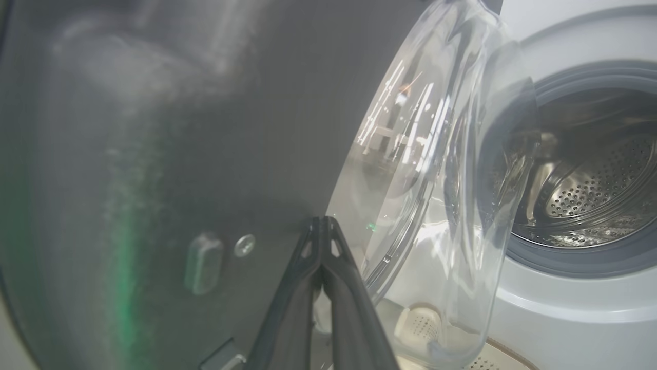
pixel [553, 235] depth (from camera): 415 mm
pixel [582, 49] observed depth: 302 mm
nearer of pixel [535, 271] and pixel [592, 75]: pixel [592, 75]
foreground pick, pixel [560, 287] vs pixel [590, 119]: pixel [590, 119]
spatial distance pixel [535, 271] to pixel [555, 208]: 115 mm
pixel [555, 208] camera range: 408 mm
